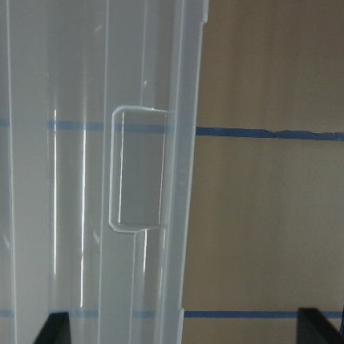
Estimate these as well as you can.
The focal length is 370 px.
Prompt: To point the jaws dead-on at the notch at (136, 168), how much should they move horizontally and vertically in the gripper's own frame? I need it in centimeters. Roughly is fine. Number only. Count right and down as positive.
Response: -3, -4

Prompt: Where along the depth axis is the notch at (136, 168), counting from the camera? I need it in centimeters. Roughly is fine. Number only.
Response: 44

